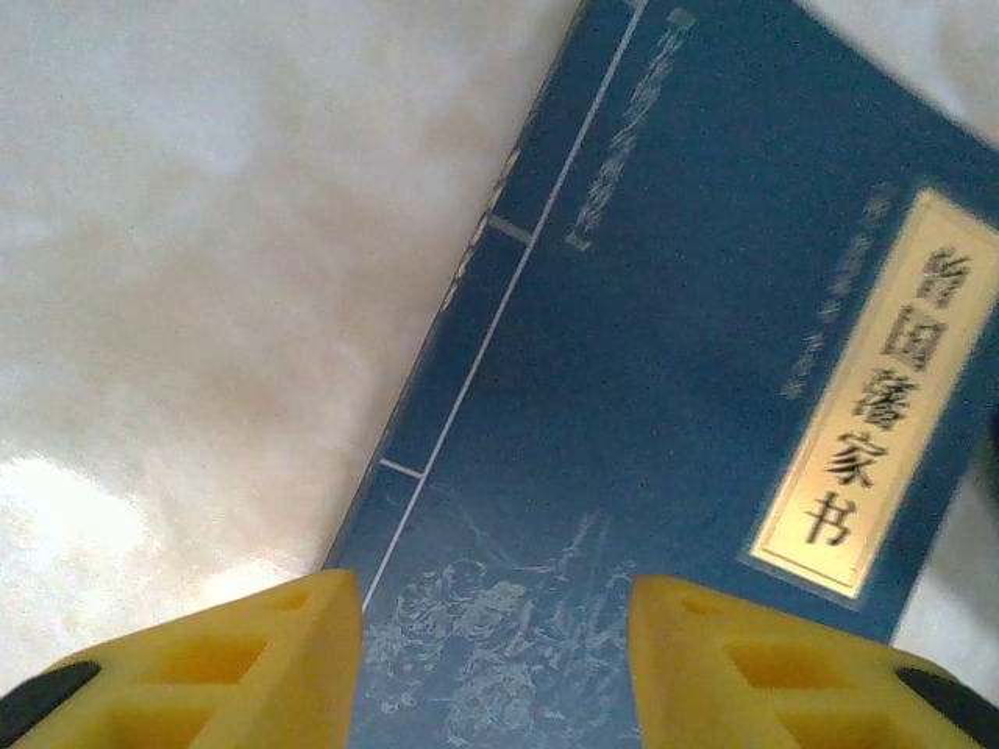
[request] At which pixel can you see the book cover, and how far away, in centimeters?
[reply] [673, 390], 13.0 cm
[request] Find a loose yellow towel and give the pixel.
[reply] Can't see any loose yellow towel
